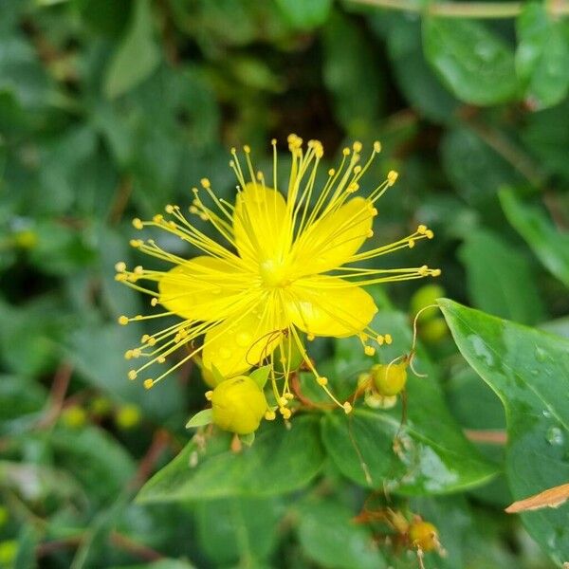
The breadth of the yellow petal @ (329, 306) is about 8 millimeters.
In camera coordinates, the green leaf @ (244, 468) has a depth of 158 millimeters.
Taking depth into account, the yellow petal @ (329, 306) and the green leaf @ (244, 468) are 25 millimeters apart.
